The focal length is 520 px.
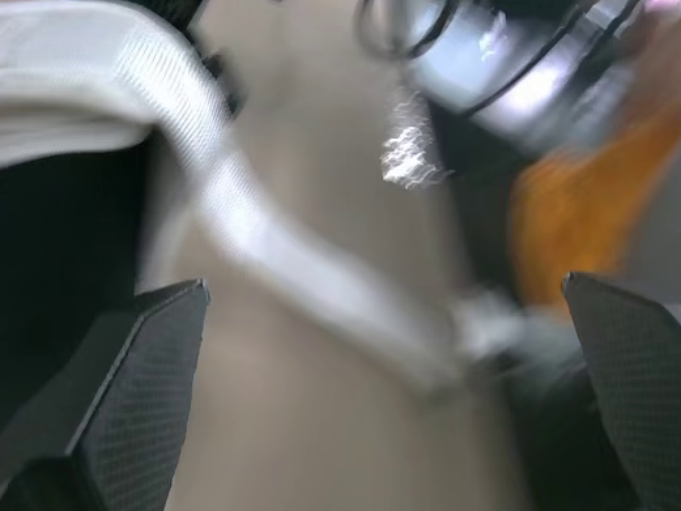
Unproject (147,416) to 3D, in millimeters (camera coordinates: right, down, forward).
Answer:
(-27, 22, 71)

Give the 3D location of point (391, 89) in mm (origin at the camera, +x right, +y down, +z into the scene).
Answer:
(38, -122, 383)

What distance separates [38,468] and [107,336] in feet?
0.06

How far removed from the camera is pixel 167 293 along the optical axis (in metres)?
0.09

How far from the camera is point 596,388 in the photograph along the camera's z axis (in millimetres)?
89

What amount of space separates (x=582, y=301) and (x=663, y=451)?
32 millimetres

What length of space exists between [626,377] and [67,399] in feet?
0.26

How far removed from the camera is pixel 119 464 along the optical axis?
63mm

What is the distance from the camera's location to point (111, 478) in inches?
2.39

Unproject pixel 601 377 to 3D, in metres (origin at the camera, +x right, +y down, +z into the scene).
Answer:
(0.045, 0.021, 0.087)

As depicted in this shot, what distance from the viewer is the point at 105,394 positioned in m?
0.06

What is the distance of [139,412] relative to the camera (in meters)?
0.07

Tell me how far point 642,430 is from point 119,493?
0.242ft

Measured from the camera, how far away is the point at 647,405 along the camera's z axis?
7.4 centimetres

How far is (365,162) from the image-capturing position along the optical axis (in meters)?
0.30

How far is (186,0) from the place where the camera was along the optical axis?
0.20 m
